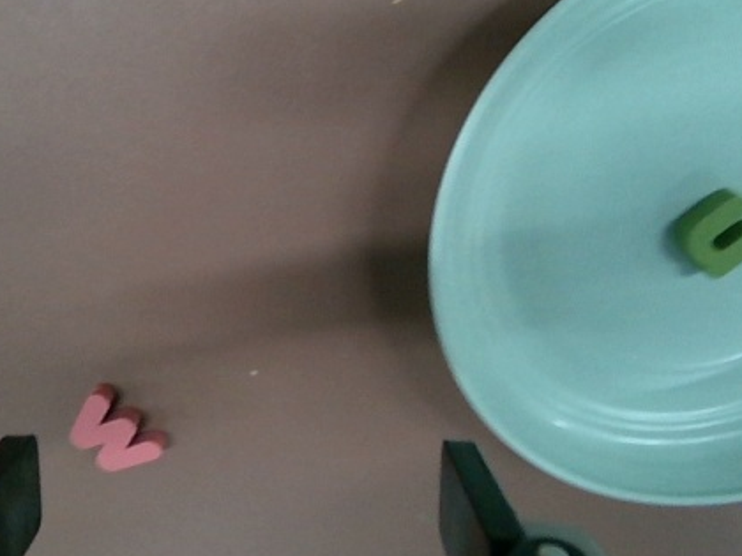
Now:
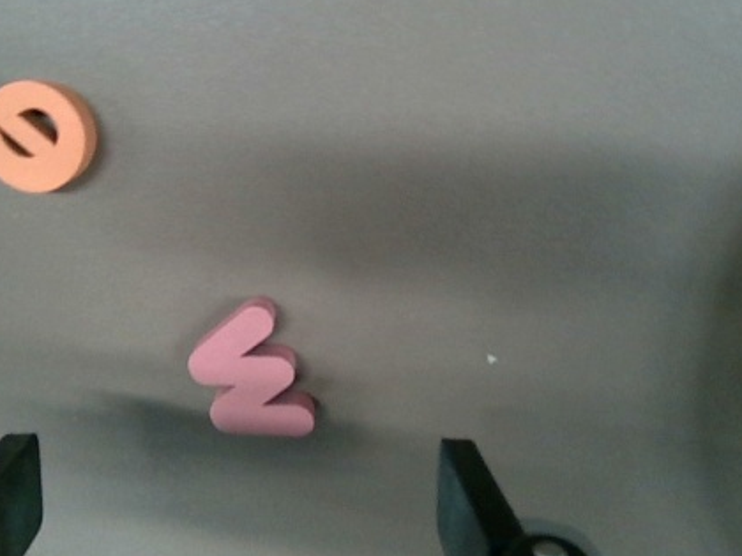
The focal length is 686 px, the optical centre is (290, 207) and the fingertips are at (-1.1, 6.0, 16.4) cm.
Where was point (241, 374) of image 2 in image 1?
[104, 435]
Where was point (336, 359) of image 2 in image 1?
[164, 402]
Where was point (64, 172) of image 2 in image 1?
out of view
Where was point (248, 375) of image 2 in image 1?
[109, 434]
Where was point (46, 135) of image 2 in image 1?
out of view
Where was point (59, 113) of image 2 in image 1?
out of view
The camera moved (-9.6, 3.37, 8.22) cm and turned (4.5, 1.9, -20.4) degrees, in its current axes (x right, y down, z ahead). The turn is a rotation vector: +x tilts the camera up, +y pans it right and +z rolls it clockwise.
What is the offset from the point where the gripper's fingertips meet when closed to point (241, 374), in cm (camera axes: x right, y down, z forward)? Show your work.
Same point in image 1: (104, 435)
Lens distortion: small
Corrected for the turn = (104, 435) rotated by (-4.5, -1.9, 20.4) degrees = (-6, 411)
Disparity in x = -6 - 241 = -247 px
Pixels from centre = -6 - 290 = -296 px
Depth = (focal length × move right - pixels from centre × move ahead) / disparity = (686 × (-9.6) - (-296) × 8.22) / (-247) = (-6585.6 - (-2433.12)) / (-247) = -4152.48 / (-247) = 16.8 cm
Right of the camera = (x - centre x) × depth / focal length = (241 - 290) × 16.8 / 686 = -1.2 cm
Down from the camera = (y - centre y) × depth / focal length = (374 - 207) × 16.8 / 686 = 4.1 cm
Offset = (right, down, depth) - fingertips = (-1.2, 4.1, 16.8) - (-1.1, 6.0, 16.4) = (-0.1, -1.9, 0.4) cm
Between the fingers? no
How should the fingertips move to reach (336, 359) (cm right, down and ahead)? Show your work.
Same point in image 1: (164, 402)
Lens distortion: small
Corrected for the turn = (164, 402) rotated by (-4.5, -1.9, 20.4) degrees = (66, 400)
Disparity in x = 66 - 336 = -270 px
Pixels from centre = 66 - 290 = -224 px
Depth = (focal length × move right - pixels from centre × move ahead) / disparity = (686 × (-9.6) - (-224) × 8.22) / (-270) = (-6585.6 - (-1841.28)) / (-270) = -4744.32 / (-270) = 17.6 cm
Right of the camera = (x - centre x) × depth / focal length = (336 - 290) × 17.6 / 686 = 1.2 cm
Down from the camera = (y - centre y) × depth / focal length = (359 - 207) × 17.6 / 686 = 3.9 cm
Offset = (right, down, depth) - fingertips = (1.2, 3.9, 17.6) - (-1.1, 6.0, 16.4) = (2.3, -2.1, 1.2) cm
Between the fingers? no
